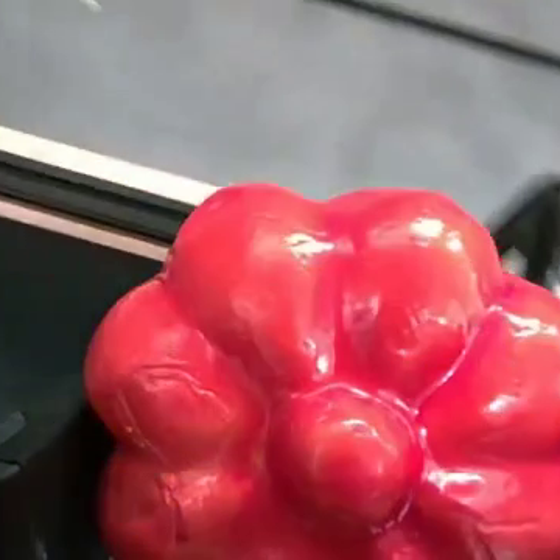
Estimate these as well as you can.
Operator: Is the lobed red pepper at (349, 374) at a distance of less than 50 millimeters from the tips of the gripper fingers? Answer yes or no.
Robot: yes
